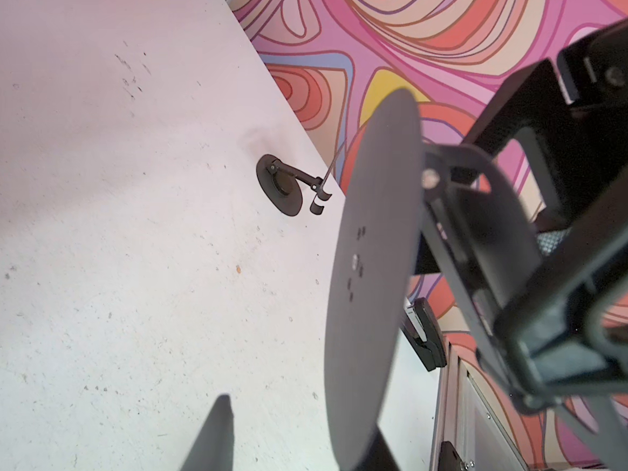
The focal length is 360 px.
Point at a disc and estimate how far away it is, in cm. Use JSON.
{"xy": [280, 187], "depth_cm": 46.3}
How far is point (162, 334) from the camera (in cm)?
26.4
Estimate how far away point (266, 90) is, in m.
0.58
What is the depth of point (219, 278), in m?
0.33
